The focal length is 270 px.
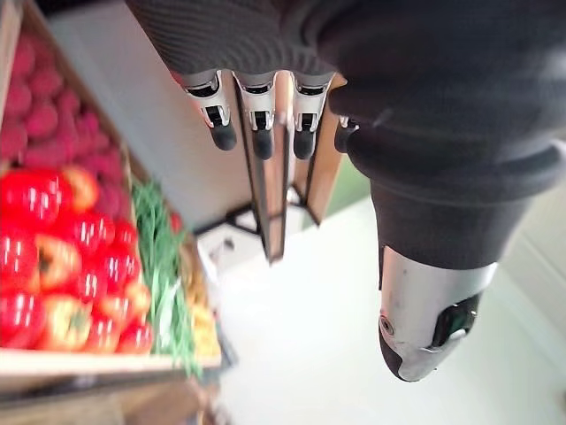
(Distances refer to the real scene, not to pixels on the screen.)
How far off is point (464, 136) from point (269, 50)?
58mm

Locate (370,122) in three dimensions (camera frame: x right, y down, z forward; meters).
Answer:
(0.019, -0.024, 0.066)

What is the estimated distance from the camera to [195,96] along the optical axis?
130 mm

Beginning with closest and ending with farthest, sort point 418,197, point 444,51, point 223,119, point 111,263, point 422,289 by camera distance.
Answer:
point 444,51
point 418,197
point 422,289
point 223,119
point 111,263

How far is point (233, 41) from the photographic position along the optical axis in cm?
7.7

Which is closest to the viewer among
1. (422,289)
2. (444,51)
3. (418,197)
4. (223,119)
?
(444,51)

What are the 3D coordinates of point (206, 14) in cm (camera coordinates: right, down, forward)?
(-2.1, -5.2, 6.9)

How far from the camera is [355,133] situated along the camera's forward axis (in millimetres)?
78

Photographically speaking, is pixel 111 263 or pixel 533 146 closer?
pixel 533 146

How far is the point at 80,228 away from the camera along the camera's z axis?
0.297m

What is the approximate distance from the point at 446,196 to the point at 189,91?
0.376ft

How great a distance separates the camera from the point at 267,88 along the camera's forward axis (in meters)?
0.145

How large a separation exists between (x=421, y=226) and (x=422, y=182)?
15 millimetres

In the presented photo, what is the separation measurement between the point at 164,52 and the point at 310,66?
4.9cm

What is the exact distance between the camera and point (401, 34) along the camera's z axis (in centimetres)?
4.8

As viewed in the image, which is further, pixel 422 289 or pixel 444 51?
pixel 422 289

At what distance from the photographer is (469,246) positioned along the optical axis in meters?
0.071

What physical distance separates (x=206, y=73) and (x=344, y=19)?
0.065 metres

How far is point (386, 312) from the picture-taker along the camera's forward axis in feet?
0.358

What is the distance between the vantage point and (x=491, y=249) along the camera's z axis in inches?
2.81

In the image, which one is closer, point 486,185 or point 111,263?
point 486,185

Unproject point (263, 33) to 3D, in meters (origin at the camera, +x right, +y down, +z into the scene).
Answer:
(-0.007, -0.049, 0.071)
